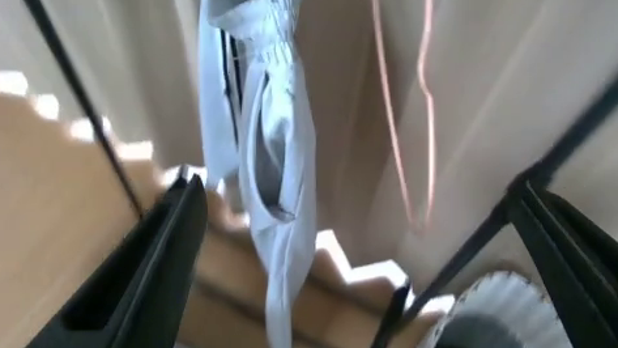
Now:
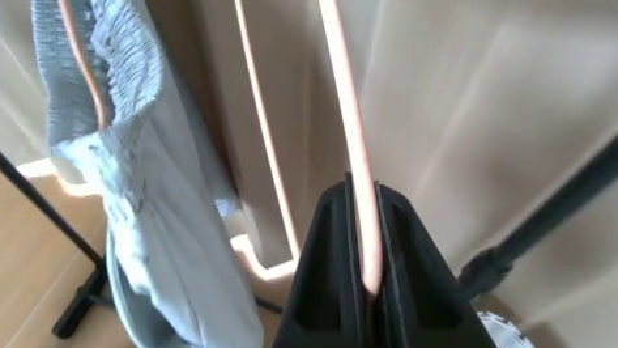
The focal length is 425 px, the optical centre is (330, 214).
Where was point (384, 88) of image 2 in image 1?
[441, 40]
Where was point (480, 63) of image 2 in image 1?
[528, 15]
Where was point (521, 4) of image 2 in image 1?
out of view
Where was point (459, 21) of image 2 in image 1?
out of view
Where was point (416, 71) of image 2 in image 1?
[471, 23]
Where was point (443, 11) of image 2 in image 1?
out of view
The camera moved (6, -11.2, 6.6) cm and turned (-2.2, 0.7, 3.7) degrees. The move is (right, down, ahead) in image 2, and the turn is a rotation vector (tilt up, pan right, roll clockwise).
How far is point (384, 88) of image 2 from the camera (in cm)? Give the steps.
Match in image 1: (441, 40)
Lens distortion: small
With the camera's turn undone = (441, 40) rotated by (2.2, -0.7, -3.7) degrees = (425, 14)
Parallax in y = 14 - 88 = -74 px
Pixels from centre = 14 - 214 = -200 px
Depth = (focal length · move down - pixels from centre · move ahead) / parallax = (425 · (-11.2) - (-200) · 6.6) / (-74) = (-4760 - (-1320)) / (-74) = -3440 / (-74) = 46.5 cm
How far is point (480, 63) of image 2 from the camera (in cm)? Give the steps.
Match in image 1: (528, 15)
Lens distortion: small
With the camera's turn undone = (528, 15) rotated by (2.2, -0.7, -3.7) degrees = (512, -17)
Parallax in y = -17 - 63 = -80 px
Pixels from centre = -17 - 214 = -231 px
Depth = (focal length · move down - pixels from centre · move ahead) / parallax = (425 · (-11.2) - (-231) · 6.6) / (-80) = (-4760 - (-1524.6)) / (-80) = -3235.4 / (-80) = 40.4 cm
